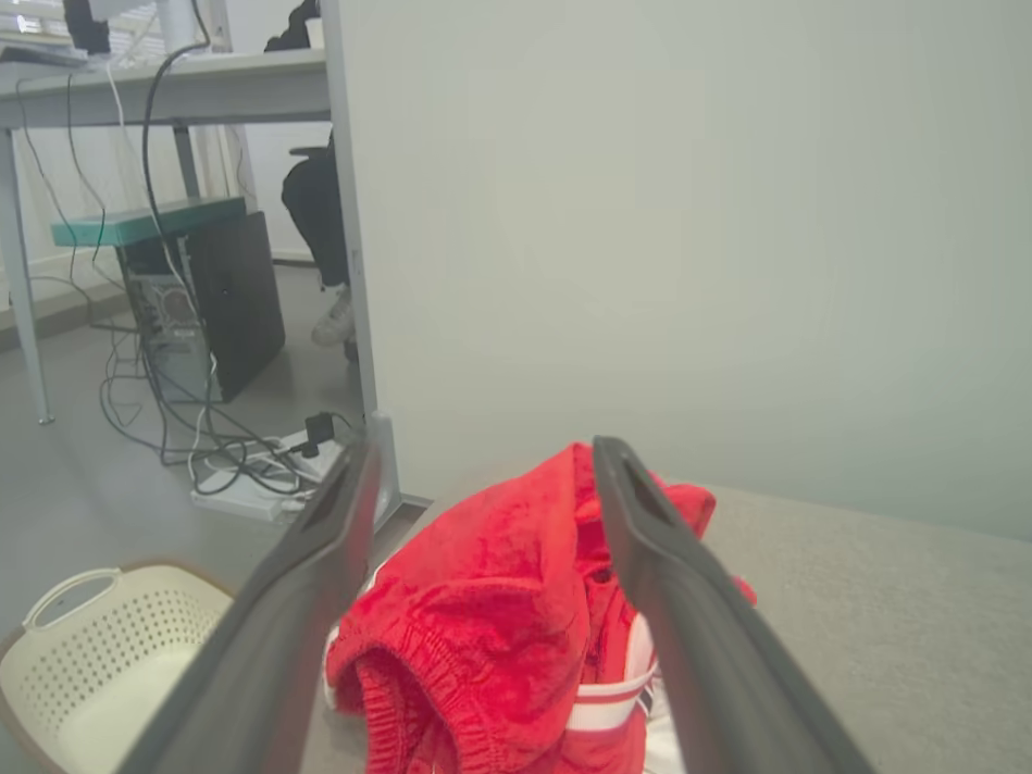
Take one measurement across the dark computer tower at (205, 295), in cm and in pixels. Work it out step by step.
Physical size: about 46.0 cm
Opposite edges: (190, 231), (229, 399)
Apparent size = sqrt((229 - 190)^2 + (399 - 231)^2) = 172 px
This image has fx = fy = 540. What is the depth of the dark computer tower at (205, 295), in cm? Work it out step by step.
Distance = focal length * physical size / apparent size = 540 * 46.0 / 172 = 144.4 cm
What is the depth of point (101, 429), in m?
1.384
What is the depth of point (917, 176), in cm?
53.5
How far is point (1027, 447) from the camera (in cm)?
60.2
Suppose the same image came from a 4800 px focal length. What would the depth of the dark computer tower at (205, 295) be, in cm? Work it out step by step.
Distance = focal length * physical size / apparent size = 4800 * 46.0 / 172 = 1283.7 cm
